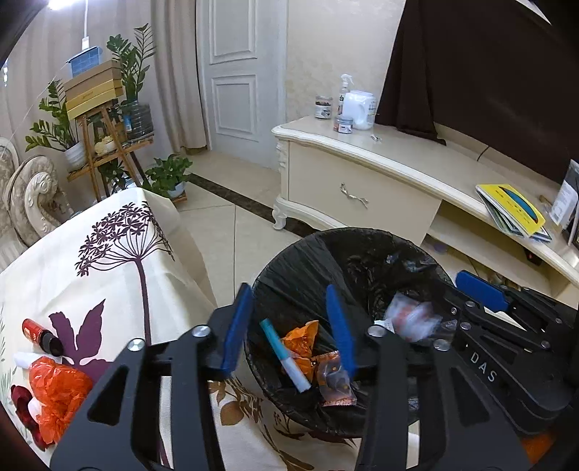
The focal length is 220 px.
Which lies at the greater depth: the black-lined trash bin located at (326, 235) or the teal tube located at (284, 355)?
The black-lined trash bin
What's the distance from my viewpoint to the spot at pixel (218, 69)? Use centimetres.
135.6 cm
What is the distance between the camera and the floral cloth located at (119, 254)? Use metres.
0.178 m
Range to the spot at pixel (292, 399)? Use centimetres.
18.1 cm
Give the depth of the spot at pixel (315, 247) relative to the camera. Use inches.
11.9 in
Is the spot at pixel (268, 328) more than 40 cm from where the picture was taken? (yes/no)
No
